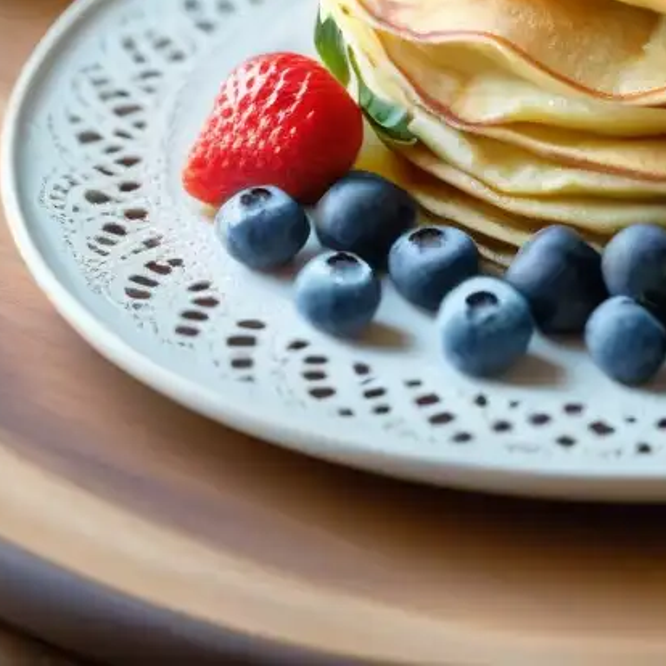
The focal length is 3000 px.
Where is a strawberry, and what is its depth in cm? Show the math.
Location: (275, 131)
Edges: (184, 176), (349, 97)
Size in the image = sqrt((349 - 184)^2 + (176 - 97)^2) = 183 px
Real size: about 3.6 cm
Distance = focal length * real size / size in the image = 3000 * 3.6 / 183 = 59.0 cm
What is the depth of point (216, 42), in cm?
64.2
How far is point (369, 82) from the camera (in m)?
0.599
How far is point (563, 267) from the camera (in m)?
0.550
